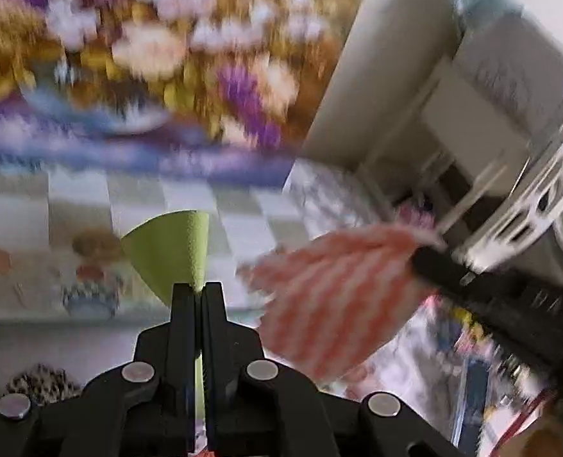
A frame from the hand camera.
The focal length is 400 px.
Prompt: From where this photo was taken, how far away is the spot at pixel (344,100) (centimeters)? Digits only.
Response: 62.8

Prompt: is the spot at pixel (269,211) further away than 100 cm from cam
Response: no

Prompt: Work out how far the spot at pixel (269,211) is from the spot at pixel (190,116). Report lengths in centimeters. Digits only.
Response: 16.5

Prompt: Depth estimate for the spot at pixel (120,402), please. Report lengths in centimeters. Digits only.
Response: 6.6

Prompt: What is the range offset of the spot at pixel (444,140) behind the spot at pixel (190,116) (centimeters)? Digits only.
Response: 21.4

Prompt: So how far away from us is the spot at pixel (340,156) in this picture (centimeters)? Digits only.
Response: 73.8

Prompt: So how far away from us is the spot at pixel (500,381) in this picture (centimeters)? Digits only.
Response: 59.1

